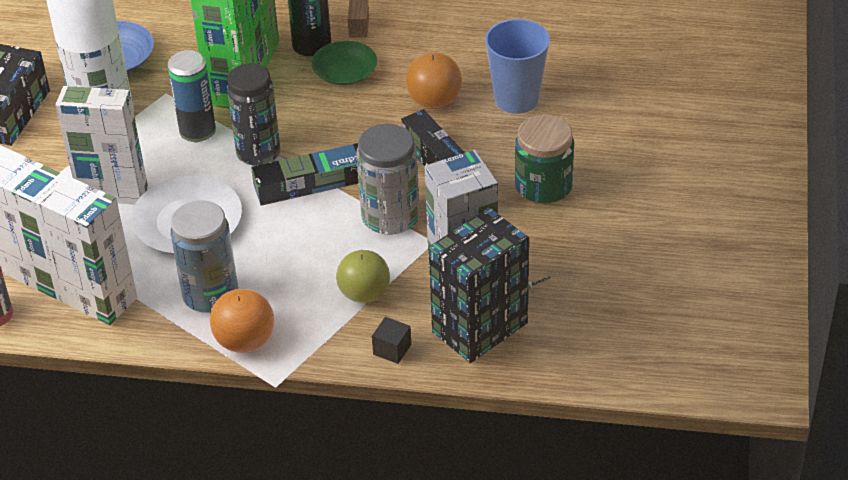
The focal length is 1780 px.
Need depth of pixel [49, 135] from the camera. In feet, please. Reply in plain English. The depth of pixel [49, 135] is 8.5 ft.
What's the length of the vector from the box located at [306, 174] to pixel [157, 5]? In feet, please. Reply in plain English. A straight line from the box located at [306, 174] to pixel [157, 5] would be 1.6 ft long.
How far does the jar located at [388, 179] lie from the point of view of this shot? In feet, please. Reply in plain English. The jar located at [388, 179] lies at roughly 7.7 ft from the camera.
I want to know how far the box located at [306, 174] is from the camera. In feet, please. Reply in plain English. The estimated depth of the box located at [306, 174] from the camera is 8.0 ft.
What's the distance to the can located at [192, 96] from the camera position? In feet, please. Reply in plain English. From the look of it, the can located at [192, 96] is 8.2 ft from the camera.
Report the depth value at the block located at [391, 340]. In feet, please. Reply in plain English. The block located at [391, 340] is at a depth of 7.3 ft.
